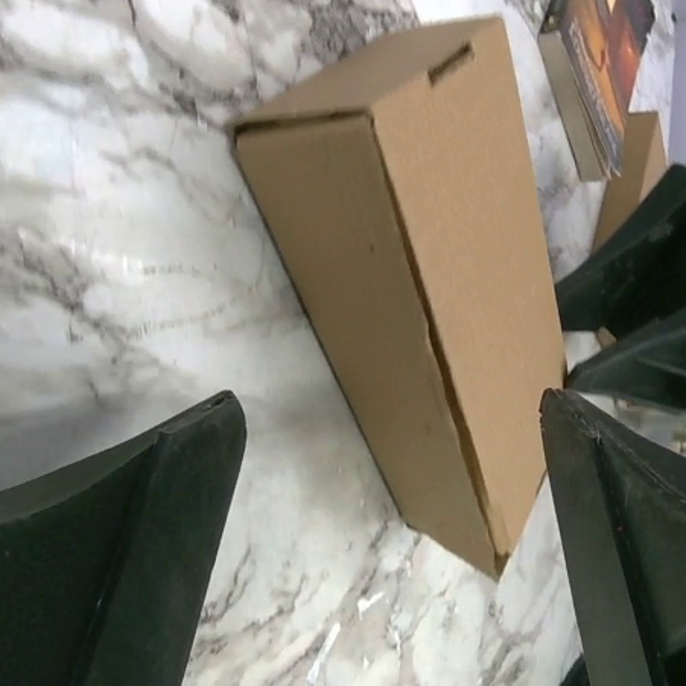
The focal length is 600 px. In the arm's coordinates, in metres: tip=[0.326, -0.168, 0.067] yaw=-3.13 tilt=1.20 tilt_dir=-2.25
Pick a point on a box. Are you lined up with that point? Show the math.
Box: pixel (390, 175)
Going straight down, the gripper lands at: (234, 384)
Error right in the image ≈ 0.003 m
Error up in the image ≈ 0.057 m
Image right, in the arm's axes = (cos(yaw), sin(yaw)) = (cos(-3.13), sin(-3.13)) = (-1.000, -0.012)
Image up, in the arm's axes = (-sin(yaw), cos(yaw)) = (0.012, -1.000)
Move = error right × image right + error up × image up = 0.003 × (-1.000, -0.012) + 0.057 × (0.012, -1.000) = (-0.002, -0.057) m
Goal = tip + move = (0.326, -0.168) + (-0.002, -0.057) = (0.324, -0.225) m
Length of the move = √((-0.002)² + (-0.057)²) = 0.057 m
Lined up (within 0.02 m)? 0.057 ≥ 0.02, so no
